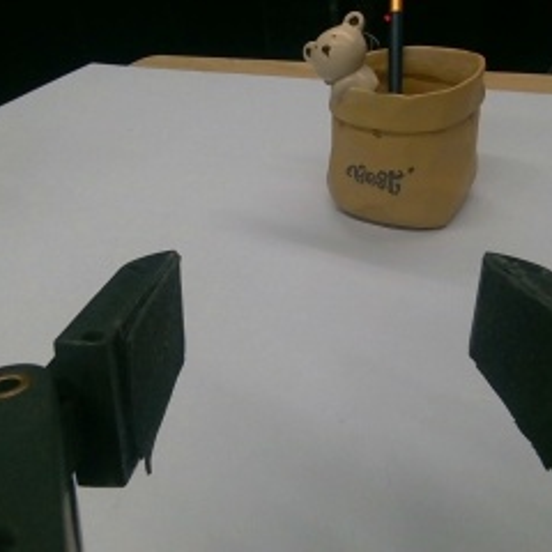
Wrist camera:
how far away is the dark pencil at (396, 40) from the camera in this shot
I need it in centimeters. 26.2 cm
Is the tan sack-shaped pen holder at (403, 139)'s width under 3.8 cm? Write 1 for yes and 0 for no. 0
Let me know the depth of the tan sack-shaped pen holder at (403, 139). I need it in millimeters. 241 mm
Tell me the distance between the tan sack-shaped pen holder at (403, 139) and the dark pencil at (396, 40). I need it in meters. 0.061 m
